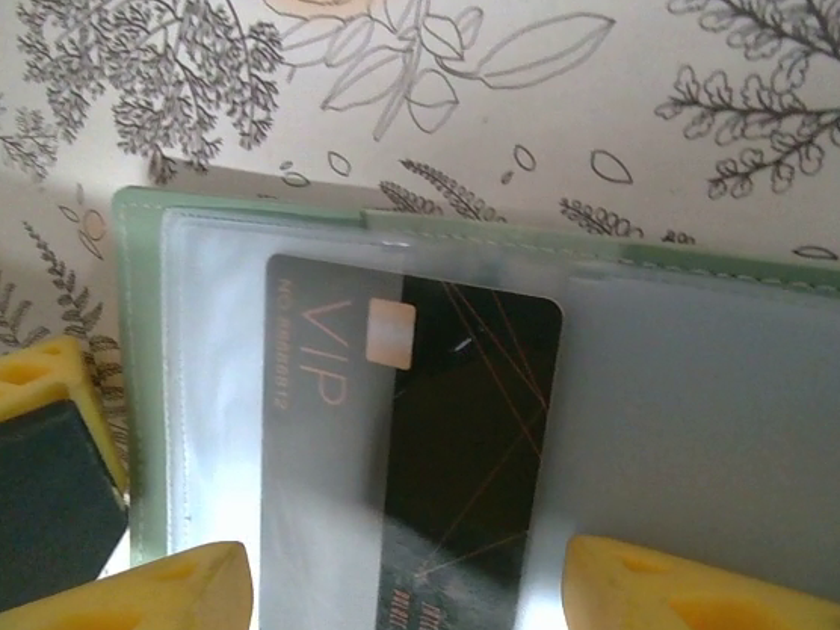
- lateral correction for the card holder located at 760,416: Right
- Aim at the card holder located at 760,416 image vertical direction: Up
